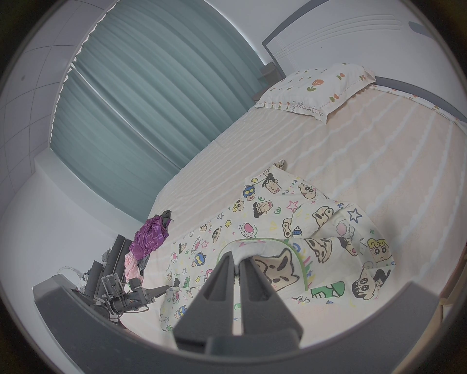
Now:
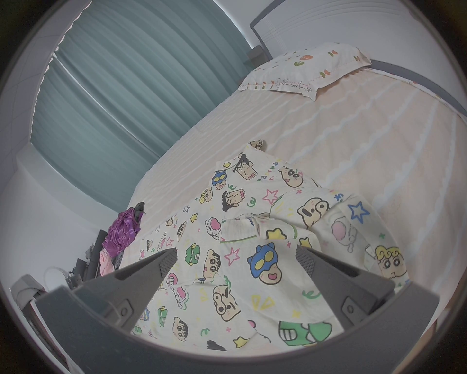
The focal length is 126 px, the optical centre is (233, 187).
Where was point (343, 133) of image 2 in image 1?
[347, 155]
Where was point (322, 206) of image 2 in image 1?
[329, 211]
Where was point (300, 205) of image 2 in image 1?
[314, 211]
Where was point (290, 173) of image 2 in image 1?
[306, 188]
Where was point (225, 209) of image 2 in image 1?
[256, 216]
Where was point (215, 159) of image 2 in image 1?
[242, 174]
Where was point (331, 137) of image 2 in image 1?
[338, 158]
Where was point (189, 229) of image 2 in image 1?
[224, 233]
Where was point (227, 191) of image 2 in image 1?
[257, 202]
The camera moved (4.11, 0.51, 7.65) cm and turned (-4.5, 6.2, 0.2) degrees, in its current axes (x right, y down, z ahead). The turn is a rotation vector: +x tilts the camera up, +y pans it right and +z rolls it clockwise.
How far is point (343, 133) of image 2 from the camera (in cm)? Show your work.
Match in image 1: (347, 155)
Lens distortion: too large to triangulate
Depth by eye ≈ 18.0 cm
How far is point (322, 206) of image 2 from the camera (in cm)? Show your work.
Match in image 1: (329, 211)
Lens distortion: too large to triangulate
Depth by eye ≈ 12.9 cm
